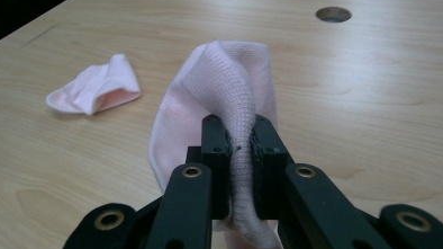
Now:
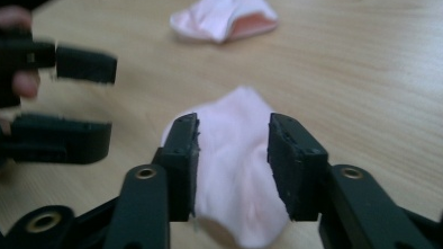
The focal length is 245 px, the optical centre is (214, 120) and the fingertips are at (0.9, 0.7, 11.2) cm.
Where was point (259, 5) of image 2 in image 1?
[125, 78]
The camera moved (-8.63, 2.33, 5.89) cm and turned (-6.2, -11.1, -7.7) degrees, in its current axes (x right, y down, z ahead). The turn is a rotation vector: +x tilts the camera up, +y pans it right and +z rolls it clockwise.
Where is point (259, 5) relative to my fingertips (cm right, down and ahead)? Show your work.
Same point in image 1: (125, 78)
Lens distortion: small
With the camera's turn undone = (125, 78) rotated by (6.2, 11.1, 7.7) degrees = (182, 44)
Parallax in x = 182 - 259 = -77 px
Pixels from centre = 182 - 214 = -32 px
Depth = (focal length * move right - pixels from centre * move ahead) / parallax = (245 * (-8.63) - (-32) * 5.89) / (-77) = (-2114.35 - (-188.48)) / (-77) = -1925.87 / (-77) = 25.0 cm
Right of the camera = (x - centre x) * depth / focal length = (259 - 214) * 25.0 / 245 = 4.6 cm
Down from the camera = (y - centre y) * depth / focal length = (5 - 120) * 25.0 / 245 = -11.7 cm
Offset = (right, down, depth) - fingertips = (4.6, -11.7, 25.0) - (0.9, 0.7, 11.2) = (3.7, -12.4, 13.8) cm
Between the fingers? no
